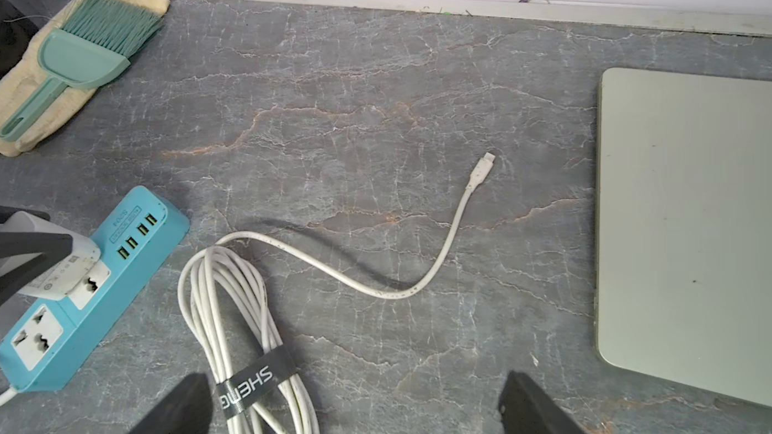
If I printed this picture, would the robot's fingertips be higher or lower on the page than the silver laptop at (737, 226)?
Lower.
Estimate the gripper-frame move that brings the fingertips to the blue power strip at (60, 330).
Left: 0.215 meters / down: 0.121 meters / forward: 0.138 meters.
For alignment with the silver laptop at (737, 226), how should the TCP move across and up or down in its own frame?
Right: 0.251 meters / down: 0.039 meters.
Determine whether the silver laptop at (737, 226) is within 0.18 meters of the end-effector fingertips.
No.
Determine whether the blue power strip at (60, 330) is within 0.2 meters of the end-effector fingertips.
No.
